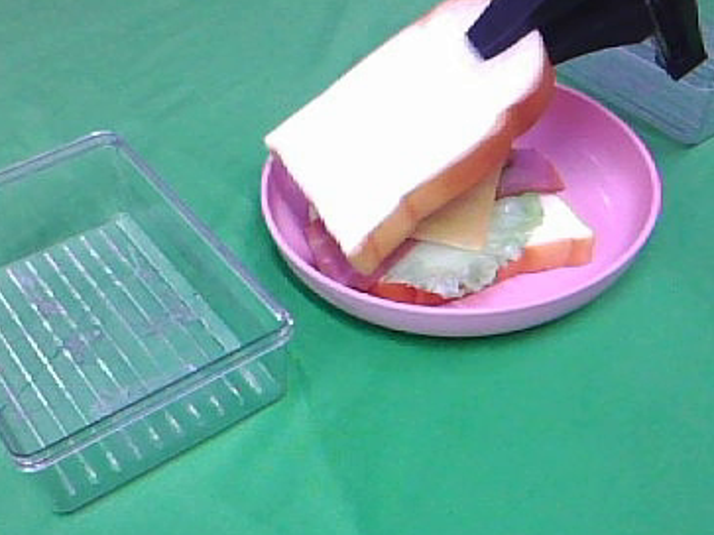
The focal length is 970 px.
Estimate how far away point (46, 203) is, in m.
0.533
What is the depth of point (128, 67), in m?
0.665
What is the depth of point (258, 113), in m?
0.622
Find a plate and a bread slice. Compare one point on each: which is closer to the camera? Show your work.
Plate: at (600, 158), depth ≈ 54.9 cm
Bread slice: at (421, 118), depth ≈ 46.1 cm
Comparison: 46.1 < 54.9
Closer: bread slice
